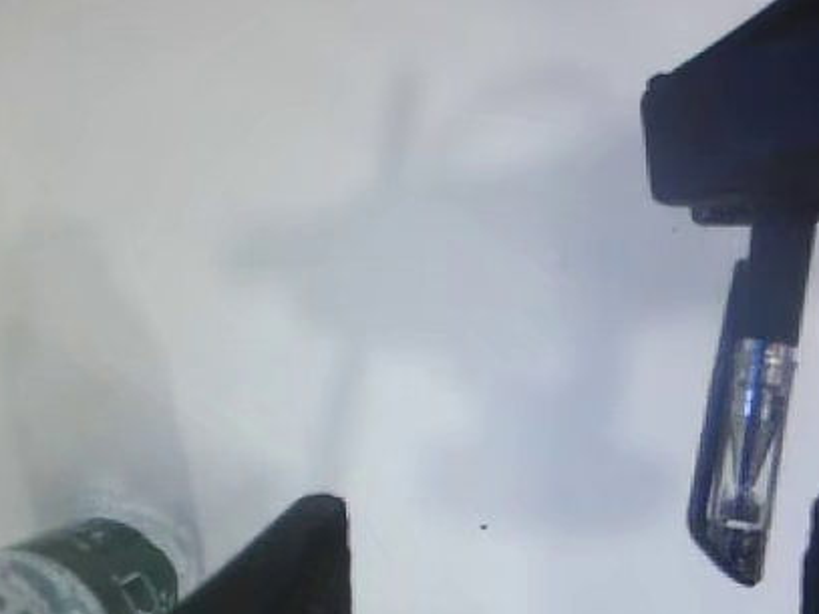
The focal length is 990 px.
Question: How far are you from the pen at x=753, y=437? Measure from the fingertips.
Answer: ~5.2 centimeters.

